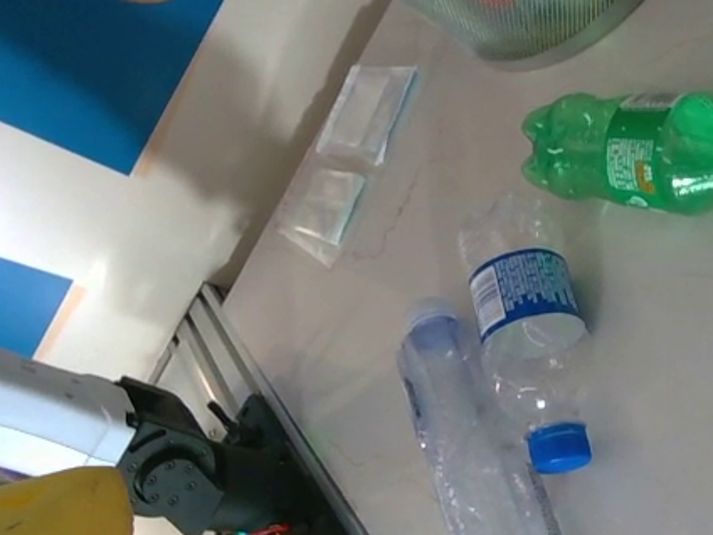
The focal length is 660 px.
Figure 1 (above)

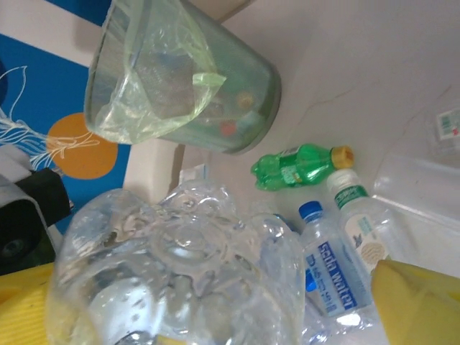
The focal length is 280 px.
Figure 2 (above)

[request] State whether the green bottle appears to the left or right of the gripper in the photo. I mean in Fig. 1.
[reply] right
